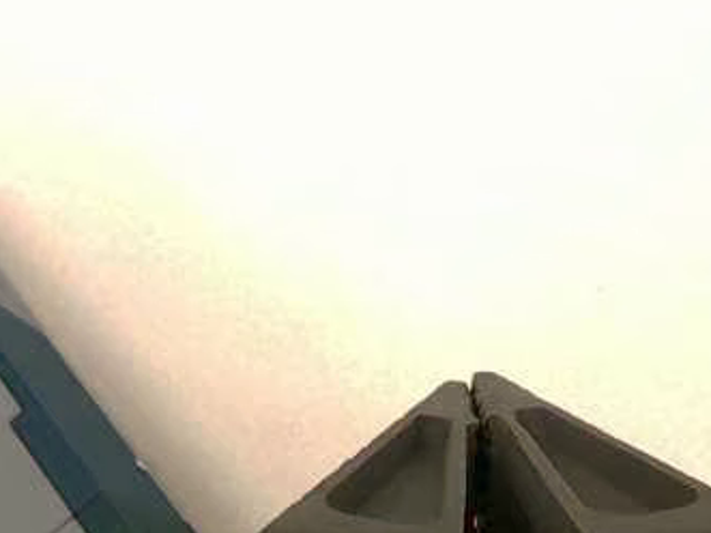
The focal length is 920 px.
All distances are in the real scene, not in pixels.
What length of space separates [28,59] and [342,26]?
15.2cm

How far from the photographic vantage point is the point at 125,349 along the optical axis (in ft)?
1.241

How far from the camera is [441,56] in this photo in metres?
0.408

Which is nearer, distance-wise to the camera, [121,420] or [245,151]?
[121,420]

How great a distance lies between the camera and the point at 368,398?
0.353 meters

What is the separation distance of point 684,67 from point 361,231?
15.6 cm

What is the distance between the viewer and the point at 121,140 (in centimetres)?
41.8

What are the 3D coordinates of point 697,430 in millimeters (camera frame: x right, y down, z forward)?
(125, 60, 327)

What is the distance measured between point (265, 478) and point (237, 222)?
10.9 cm

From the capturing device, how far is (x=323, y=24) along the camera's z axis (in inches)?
16.73

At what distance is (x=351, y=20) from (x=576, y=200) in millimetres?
138

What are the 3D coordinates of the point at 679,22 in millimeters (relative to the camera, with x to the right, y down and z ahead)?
(144, -108, 395)

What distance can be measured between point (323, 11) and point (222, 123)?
0.238ft

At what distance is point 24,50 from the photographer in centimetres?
44.7

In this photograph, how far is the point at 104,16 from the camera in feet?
1.470

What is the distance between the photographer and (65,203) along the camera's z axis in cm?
41.0

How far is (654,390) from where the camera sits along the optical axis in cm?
33.6

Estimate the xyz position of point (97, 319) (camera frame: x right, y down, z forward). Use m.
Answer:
(-0.106, 0.022, 0.386)
